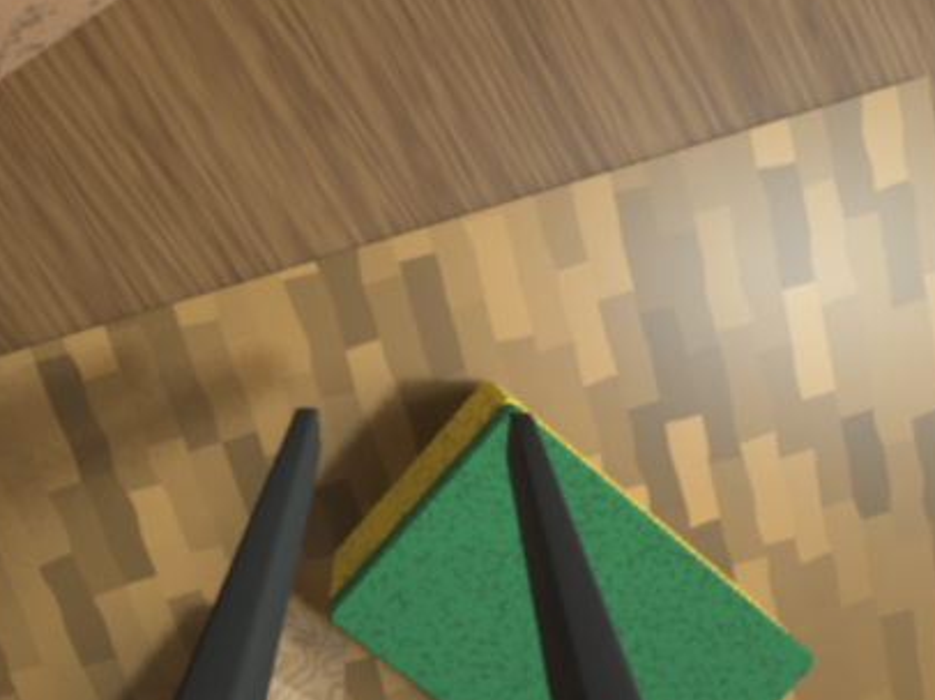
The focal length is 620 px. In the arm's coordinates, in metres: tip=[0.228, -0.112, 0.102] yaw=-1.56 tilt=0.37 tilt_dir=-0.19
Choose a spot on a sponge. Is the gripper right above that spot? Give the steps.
Sponge: pixel (475, 613)
Spot straight below the gripper: (396, 366)
Gap right in the picture ~ 0.017 m
Gap up in the picture ~ -0.052 m
Picture right, in the arm's axes = (cos(yaw), sin(yaw)) = (cos(-1.56), sin(-1.56)) = (0.011, -1.000)
Picture up, in the arm's axes = (-sin(yaw), cos(yaw)) = (1.000, 0.011)
Move = gap right * picture right + gap up * picture up = 0.017 * (0.011, -1.000) + (-0.052) * (1.000, 0.011) = (-0.052, -0.018) m
Goal = tip + move = (0.228, -0.112) + (-0.052, -0.018) = (0.176, -0.130) m
Length of the move = sqrt((-0.052)**2 + (-0.018)**2) = 0.055 m
Lined up (within 0.02 m)? 0.055 >= 0.02, so no
